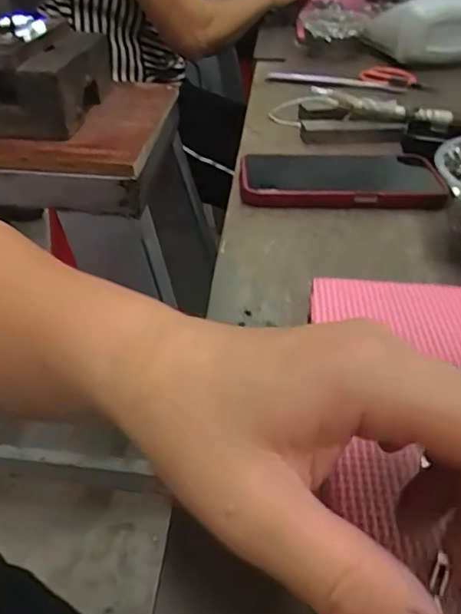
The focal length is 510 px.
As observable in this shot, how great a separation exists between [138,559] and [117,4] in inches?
36.50

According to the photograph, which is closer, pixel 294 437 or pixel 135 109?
pixel 294 437

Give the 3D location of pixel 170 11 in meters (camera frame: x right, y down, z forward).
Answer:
(-0.098, -0.481, 0.806)

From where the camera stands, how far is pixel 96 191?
1.903 ft

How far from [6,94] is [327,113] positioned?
0.364 metres

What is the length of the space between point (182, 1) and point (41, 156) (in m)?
0.410

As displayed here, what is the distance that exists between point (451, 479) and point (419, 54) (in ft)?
2.463

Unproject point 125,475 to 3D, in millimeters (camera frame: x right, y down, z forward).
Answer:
(-171, 272, 837)

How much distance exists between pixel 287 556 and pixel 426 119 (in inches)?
19.97

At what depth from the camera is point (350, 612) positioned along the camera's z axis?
12.6 centimetres

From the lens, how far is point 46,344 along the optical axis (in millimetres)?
200

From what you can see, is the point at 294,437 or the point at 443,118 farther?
the point at 443,118

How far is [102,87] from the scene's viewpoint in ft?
2.277

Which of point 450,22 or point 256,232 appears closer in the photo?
point 256,232

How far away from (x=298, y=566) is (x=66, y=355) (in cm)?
11.0

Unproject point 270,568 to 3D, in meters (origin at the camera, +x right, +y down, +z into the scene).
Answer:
(0.010, 0.065, 0.130)

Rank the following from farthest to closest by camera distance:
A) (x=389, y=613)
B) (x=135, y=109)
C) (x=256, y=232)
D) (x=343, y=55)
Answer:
(x=343, y=55) > (x=135, y=109) > (x=256, y=232) > (x=389, y=613)

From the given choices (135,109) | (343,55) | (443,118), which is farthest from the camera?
(343,55)

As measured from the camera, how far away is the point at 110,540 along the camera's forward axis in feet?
3.012

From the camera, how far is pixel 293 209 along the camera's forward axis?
1.340ft

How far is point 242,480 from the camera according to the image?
0.133m

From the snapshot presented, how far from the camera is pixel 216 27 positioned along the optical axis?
825mm

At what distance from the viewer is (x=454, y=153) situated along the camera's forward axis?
0.353 m
